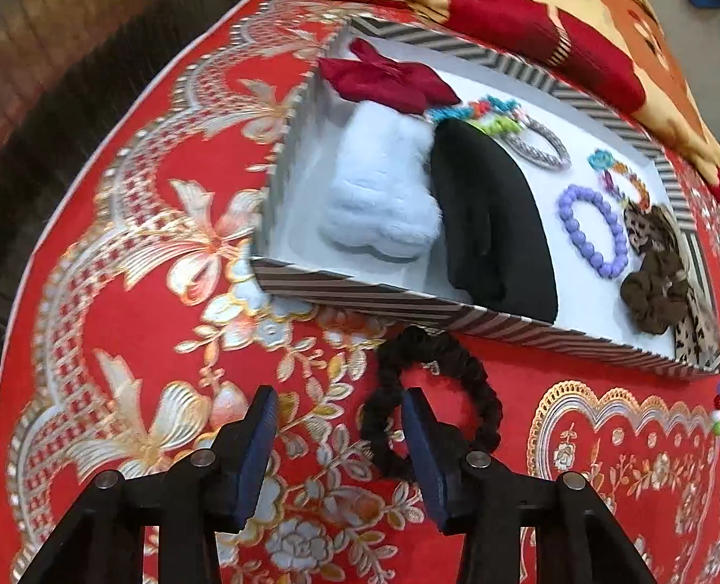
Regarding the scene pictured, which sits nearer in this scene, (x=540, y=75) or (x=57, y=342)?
(x=57, y=342)

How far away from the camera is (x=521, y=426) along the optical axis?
138 millimetres

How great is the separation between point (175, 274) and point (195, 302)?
0.062 feet

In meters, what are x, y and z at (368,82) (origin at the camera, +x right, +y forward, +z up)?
(0.006, 0.152, 0.111)

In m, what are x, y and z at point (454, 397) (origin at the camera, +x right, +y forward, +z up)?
(0.042, 0.140, -0.046)

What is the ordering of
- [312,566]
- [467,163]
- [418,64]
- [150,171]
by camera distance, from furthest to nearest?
[418,64]
[150,171]
[467,163]
[312,566]

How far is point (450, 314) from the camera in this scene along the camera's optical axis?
0.123m

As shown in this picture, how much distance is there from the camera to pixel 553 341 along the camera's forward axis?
0.130 m

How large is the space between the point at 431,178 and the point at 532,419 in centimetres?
12.5

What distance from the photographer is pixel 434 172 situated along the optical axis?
5.89 inches

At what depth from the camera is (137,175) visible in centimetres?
16.3

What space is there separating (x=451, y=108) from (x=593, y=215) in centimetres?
12.4

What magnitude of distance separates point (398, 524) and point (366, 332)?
0.284 feet

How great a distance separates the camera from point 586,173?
211 mm

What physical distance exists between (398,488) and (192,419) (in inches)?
3.64

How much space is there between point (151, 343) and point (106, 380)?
0.032 meters

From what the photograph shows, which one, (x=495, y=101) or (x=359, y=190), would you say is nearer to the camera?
(x=359, y=190)

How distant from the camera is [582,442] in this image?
138 mm

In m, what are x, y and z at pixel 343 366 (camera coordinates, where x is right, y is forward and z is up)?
(-0.007, 0.139, -0.031)

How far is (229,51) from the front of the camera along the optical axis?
21.9 cm

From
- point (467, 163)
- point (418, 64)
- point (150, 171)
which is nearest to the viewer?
point (467, 163)

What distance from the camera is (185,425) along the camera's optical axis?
0.396 ft
